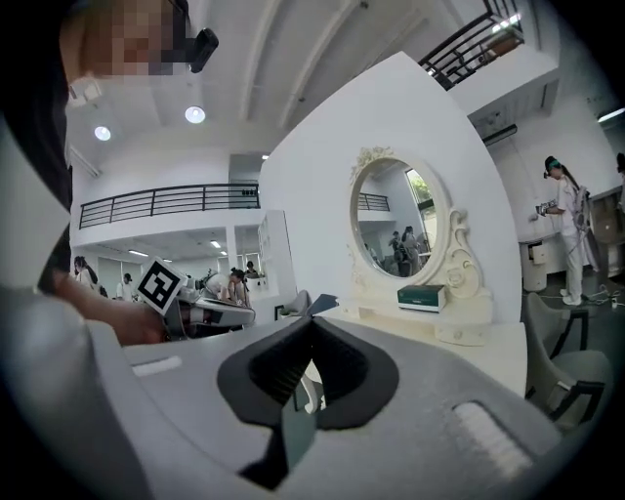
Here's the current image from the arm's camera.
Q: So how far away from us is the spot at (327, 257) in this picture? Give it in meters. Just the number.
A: 1.128
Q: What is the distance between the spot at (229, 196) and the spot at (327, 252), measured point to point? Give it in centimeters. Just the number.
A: 358.8
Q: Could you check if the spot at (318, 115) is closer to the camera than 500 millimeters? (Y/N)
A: N
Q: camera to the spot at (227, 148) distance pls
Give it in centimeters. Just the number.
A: 354.6
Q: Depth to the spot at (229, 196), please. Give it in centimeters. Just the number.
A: 347.3
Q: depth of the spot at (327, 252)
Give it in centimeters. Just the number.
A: 111.9
